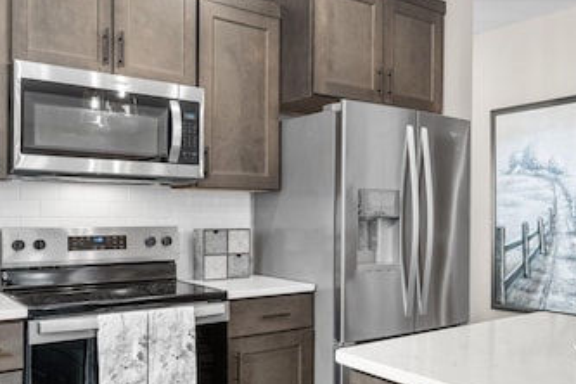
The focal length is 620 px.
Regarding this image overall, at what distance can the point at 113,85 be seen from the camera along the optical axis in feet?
9.05

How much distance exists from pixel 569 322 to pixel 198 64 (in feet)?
6.75

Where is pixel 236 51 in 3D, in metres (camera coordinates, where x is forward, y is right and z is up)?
(3.15, -0.24, 0.68)

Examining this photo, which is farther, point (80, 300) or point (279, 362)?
point (279, 362)

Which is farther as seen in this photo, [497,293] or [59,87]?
[497,293]

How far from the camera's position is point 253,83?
3194 millimetres

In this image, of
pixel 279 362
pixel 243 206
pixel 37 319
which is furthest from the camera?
pixel 243 206

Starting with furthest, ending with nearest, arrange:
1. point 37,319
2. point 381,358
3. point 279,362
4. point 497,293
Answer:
point 497,293 → point 279,362 → point 37,319 → point 381,358

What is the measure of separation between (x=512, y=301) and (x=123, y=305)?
3216 mm

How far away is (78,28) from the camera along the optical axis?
8.94 feet

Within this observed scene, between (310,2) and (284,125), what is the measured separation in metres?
0.62

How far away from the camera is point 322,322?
294 cm

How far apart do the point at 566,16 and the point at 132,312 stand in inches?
147

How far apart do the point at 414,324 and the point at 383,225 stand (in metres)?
0.53

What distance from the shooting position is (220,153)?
3.08 m

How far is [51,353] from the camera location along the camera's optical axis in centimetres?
233

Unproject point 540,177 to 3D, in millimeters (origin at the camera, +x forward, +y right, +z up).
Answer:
(4454, 1885, 114)

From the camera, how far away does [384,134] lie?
3.02 m

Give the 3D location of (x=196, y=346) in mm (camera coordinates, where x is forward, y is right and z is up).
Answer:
(2607, -372, -643)

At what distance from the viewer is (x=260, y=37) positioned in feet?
10.6

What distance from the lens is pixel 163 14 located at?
292 centimetres

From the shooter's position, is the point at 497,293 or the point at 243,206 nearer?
the point at 243,206

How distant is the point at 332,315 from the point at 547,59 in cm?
288
